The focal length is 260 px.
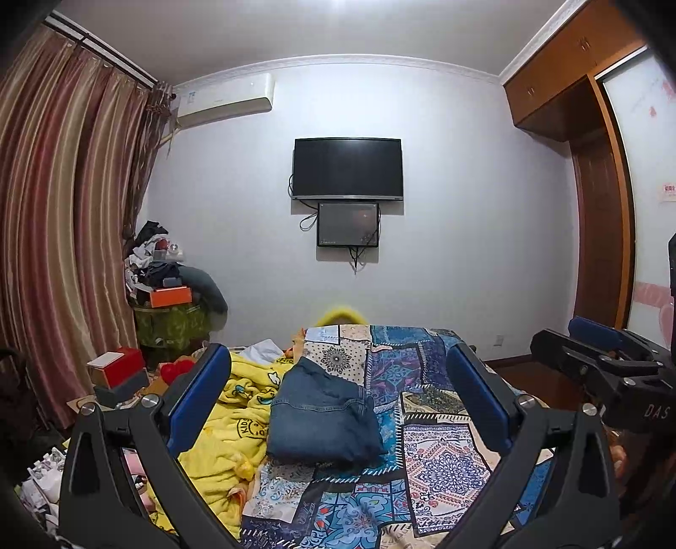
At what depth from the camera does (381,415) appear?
1.865 ft

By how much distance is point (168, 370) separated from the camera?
1.935ft

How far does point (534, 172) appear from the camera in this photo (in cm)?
159.1

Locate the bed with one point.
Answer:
[440,464]

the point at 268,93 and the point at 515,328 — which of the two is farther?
the point at 515,328

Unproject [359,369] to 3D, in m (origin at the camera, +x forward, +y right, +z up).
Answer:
(0.836, 0.068, -0.329)

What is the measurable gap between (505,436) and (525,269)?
214.7 centimetres

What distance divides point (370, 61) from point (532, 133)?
1508 mm

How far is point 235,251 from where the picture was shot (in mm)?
1736

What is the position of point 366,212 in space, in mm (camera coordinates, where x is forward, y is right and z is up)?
(1607, 174, 381)

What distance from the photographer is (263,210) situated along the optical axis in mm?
1704

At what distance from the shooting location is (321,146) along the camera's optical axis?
5.184 ft

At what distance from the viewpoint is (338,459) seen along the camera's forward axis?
39.7 centimetres

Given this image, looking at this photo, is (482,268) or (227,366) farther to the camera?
(482,268)

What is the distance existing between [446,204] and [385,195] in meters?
0.45

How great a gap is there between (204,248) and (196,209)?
31.2 centimetres

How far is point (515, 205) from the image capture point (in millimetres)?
1629
